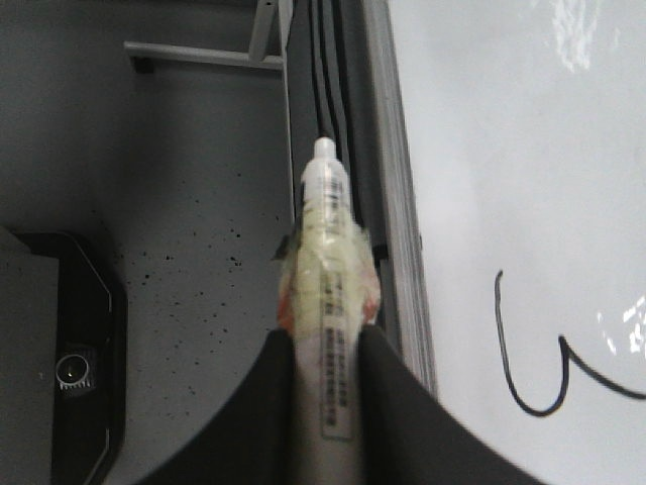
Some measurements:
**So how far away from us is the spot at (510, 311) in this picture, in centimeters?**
around 25.2 centimeters

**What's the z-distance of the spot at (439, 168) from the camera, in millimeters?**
around 288 millimeters

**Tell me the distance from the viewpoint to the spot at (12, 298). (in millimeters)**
around 673 millimeters

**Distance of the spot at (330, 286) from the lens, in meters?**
around 0.111 meters

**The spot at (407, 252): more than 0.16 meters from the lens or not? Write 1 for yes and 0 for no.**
1

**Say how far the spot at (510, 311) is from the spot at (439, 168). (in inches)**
around 3.5 inches

